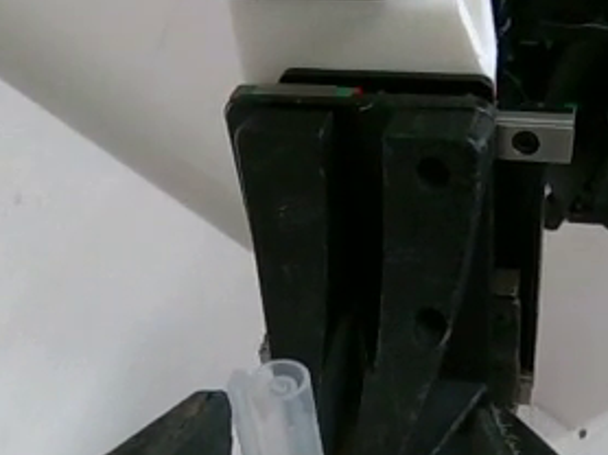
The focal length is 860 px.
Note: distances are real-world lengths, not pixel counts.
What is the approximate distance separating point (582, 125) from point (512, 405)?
103mm

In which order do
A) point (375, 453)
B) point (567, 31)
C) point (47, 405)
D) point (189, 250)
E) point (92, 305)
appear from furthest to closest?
point (189, 250) > point (92, 305) > point (47, 405) > point (567, 31) > point (375, 453)

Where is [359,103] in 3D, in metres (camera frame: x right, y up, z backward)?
(0.012, 0.026, -0.189)

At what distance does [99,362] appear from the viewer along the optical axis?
627 mm

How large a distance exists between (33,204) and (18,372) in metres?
0.172

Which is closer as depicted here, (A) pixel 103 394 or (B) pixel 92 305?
(A) pixel 103 394

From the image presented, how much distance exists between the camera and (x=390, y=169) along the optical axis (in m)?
0.180

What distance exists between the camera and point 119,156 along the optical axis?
87.1 cm

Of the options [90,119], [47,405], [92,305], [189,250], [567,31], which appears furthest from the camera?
[90,119]

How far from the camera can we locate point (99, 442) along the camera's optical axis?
0.576m

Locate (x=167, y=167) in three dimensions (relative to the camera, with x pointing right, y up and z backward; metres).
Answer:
(-0.132, 0.057, -0.866)

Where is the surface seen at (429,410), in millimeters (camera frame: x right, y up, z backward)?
(30, -44, -202)

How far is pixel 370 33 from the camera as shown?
0.628ft

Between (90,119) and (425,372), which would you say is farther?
(90,119)

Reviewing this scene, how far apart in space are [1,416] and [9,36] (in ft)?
1.378

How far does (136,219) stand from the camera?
0.765 meters

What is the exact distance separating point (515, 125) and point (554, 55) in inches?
3.26

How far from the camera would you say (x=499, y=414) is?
13.3 cm

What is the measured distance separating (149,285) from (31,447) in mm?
196

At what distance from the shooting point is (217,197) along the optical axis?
86.8 cm

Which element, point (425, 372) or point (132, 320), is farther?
point (132, 320)

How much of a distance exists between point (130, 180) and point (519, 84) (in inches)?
22.88

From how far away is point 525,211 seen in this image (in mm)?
209
